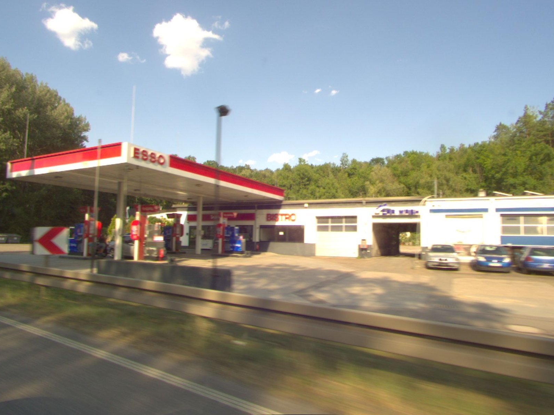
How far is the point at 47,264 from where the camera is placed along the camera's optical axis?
714 inches

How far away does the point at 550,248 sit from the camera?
20.0 metres

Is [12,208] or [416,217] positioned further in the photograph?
[12,208]

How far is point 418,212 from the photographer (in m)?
23.6

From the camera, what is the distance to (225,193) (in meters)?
26.9

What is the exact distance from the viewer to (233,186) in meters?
22.9

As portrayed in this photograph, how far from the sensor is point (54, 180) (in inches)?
902

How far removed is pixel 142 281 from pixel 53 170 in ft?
39.0

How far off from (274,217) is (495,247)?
54.7 feet

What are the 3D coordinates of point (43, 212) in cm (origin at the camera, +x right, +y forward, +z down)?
(-4671, 7073, 103)

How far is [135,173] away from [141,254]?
14.5 ft

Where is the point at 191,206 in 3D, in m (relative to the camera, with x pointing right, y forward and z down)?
(-8.31, 33.86, -0.06)

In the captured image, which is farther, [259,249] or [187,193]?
[259,249]

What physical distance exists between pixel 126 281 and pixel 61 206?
249 ft

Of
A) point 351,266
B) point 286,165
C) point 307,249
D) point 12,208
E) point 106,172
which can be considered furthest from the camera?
point 286,165

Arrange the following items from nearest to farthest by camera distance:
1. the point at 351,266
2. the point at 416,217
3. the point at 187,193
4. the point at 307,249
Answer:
the point at 351,266 → the point at 416,217 → the point at 187,193 → the point at 307,249

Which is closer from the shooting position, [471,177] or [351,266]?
[351,266]

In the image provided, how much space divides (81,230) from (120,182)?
404cm

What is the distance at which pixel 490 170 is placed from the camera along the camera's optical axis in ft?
234

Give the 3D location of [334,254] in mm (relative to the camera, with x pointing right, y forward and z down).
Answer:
(4632, 26777, 3608)

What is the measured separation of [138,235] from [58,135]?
2404 inches

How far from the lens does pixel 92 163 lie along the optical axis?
17.0 m

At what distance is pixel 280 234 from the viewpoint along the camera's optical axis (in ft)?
95.4
